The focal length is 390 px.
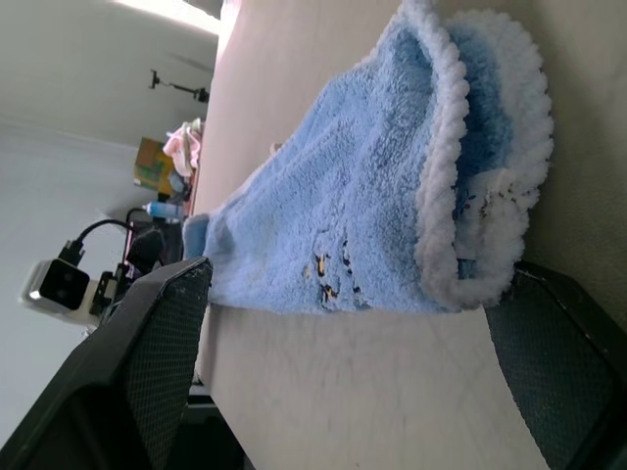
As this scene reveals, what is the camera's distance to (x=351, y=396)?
0.519ft

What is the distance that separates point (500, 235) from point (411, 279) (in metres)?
0.02

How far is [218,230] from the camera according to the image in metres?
0.31

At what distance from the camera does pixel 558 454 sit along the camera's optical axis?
0.220 ft

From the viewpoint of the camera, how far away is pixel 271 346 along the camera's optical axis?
24.3cm

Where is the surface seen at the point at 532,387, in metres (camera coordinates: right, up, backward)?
(0.043, -0.029, -0.073)

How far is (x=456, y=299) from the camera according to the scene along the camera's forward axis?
72mm

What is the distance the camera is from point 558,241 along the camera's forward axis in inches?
3.38

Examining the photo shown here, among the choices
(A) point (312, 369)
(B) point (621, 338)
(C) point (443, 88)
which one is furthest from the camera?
(A) point (312, 369)

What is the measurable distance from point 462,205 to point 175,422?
0.238ft

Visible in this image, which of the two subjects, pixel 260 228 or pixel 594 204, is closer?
pixel 594 204

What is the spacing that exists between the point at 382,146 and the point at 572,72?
0.146 ft

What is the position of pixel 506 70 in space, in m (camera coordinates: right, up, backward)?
(0.043, 0.035, -0.082)

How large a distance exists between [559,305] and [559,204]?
30 millimetres

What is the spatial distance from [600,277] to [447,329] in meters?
0.04

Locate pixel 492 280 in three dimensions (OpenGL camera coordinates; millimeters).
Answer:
(36, -9, -75)

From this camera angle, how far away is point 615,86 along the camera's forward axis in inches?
3.06

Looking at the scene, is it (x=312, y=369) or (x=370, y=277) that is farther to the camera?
(x=312, y=369)

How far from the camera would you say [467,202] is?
3.11 inches

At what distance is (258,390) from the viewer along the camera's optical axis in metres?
0.26

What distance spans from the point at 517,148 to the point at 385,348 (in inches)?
3.41

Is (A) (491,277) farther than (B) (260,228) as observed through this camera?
No

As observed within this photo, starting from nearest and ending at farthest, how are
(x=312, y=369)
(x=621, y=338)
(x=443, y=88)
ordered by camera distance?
(x=621, y=338) → (x=443, y=88) → (x=312, y=369)
